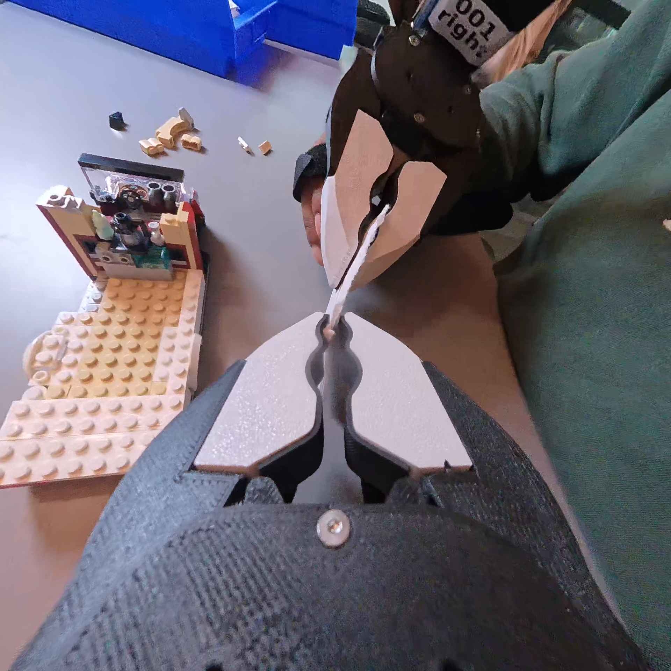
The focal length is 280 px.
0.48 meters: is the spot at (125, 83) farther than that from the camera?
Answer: no
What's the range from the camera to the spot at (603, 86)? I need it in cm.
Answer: about 23.4 centimeters
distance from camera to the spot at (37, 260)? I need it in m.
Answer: about 0.175 meters
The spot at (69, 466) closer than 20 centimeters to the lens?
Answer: yes
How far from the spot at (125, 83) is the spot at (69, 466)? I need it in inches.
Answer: about 15.5 inches
